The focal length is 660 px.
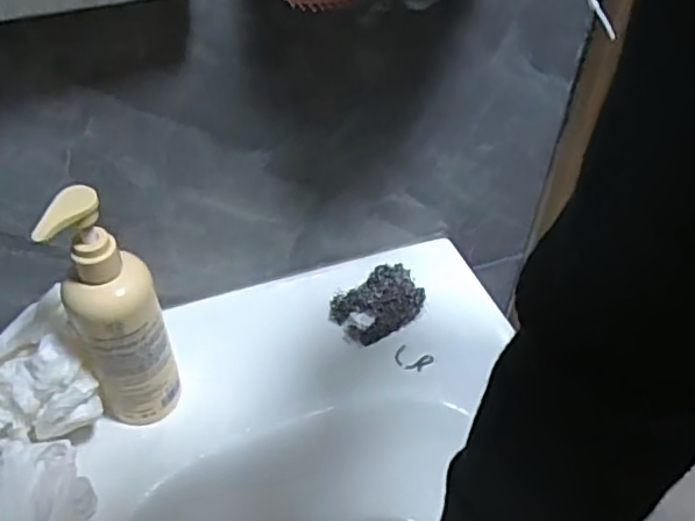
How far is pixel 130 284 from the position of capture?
1.352 ft

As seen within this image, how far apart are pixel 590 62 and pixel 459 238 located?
0.199 meters

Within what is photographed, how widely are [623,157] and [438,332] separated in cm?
27.3

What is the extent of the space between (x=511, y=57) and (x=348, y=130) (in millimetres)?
144

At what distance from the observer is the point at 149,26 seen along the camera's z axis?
0.380 meters

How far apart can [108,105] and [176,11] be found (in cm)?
7.9

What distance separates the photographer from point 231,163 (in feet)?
1.609

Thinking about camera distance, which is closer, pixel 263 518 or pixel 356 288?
pixel 263 518

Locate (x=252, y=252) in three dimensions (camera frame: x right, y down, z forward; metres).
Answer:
(-0.081, -0.006, 0.560)

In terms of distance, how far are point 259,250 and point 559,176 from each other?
0.961 feet

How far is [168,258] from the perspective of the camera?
1.740 feet

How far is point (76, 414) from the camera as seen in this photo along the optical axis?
1.439ft

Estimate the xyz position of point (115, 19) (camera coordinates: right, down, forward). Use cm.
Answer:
(-12.8, -13.3, 36.6)

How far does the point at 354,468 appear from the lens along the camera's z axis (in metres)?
0.517

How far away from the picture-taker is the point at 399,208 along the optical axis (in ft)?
1.932

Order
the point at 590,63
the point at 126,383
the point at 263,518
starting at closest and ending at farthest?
the point at 126,383, the point at 263,518, the point at 590,63

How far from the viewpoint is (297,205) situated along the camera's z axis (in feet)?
1.778

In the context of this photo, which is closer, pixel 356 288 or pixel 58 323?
pixel 58 323

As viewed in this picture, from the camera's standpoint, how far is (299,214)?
1.806 feet

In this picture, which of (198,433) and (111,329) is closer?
(111,329)

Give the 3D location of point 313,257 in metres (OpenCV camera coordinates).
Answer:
(-0.030, -0.003, 0.597)

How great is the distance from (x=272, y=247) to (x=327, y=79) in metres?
0.163

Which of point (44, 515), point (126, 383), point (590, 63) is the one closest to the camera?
point (44, 515)
